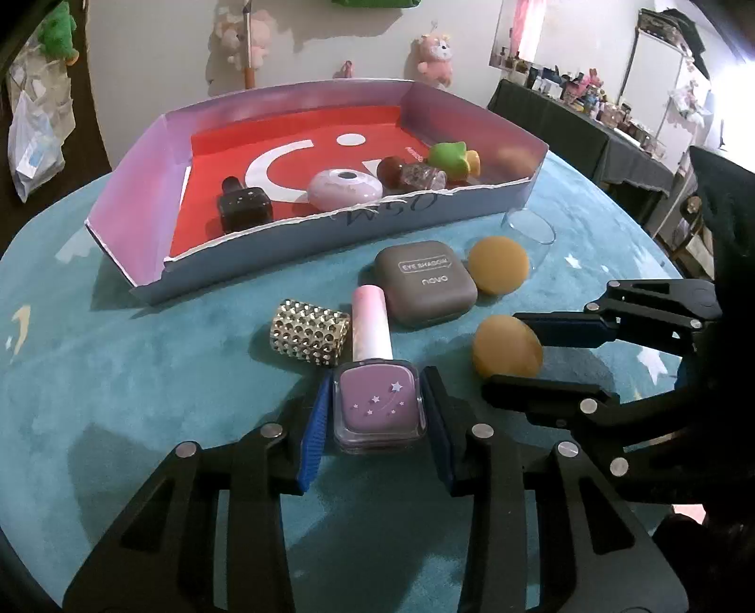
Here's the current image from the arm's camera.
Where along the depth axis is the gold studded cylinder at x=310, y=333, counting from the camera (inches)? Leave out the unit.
4.7

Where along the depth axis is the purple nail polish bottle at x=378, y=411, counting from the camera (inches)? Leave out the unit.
4.0

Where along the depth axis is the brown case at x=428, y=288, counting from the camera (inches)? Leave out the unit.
5.6

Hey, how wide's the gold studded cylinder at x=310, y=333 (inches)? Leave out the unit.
1.3

